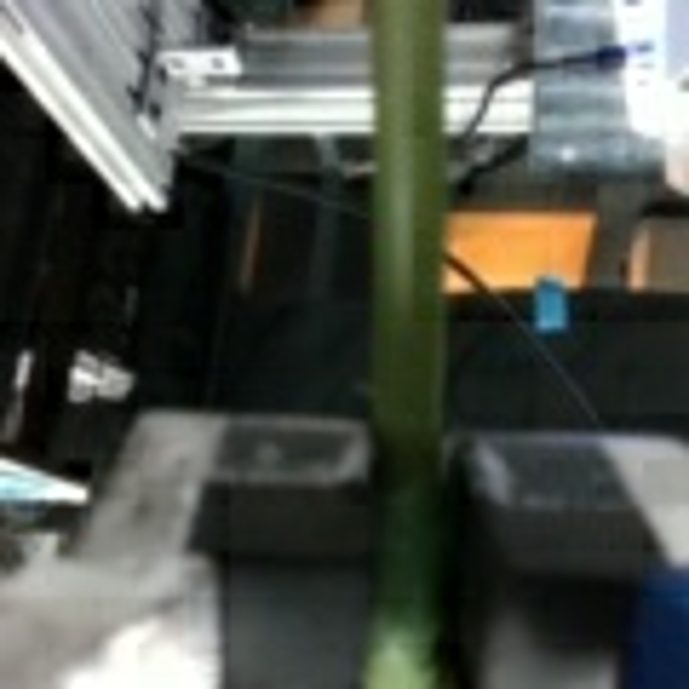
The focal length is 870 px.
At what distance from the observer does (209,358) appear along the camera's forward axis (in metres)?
1.14

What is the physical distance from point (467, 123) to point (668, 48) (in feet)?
0.61

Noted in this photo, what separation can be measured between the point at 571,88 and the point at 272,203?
170.7cm

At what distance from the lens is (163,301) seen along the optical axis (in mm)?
1096

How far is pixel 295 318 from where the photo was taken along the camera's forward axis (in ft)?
3.85

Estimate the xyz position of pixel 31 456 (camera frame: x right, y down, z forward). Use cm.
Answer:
(-57.8, 14.4, 149.1)

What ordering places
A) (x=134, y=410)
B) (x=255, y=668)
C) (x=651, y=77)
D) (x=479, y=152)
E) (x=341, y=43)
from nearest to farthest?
(x=255, y=668) < (x=651, y=77) < (x=341, y=43) < (x=134, y=410) < (x=479, y=152)

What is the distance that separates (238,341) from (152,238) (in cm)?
97.8

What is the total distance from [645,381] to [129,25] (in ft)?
2.56

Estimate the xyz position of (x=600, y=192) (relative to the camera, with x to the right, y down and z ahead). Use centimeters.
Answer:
(54.8, -43.2, 210.3)

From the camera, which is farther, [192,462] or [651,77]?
[651,77]

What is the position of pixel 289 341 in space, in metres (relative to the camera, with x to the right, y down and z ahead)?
(-0.110, -0.040, 1.166)

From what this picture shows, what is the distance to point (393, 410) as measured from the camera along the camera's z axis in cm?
7.5

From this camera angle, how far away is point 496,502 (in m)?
0.06

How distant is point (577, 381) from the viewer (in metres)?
1.10

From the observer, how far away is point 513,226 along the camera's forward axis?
2.24 meters

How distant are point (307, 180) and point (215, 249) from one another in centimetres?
104.8

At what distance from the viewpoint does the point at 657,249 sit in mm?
2099

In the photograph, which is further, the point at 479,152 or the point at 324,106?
the point at 479,152

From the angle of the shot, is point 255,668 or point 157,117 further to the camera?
point 157,117

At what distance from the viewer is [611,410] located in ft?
3.56

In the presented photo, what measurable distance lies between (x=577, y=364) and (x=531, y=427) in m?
0.10

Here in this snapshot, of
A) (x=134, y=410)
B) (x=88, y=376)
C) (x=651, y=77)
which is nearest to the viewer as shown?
(x=651, y=77)
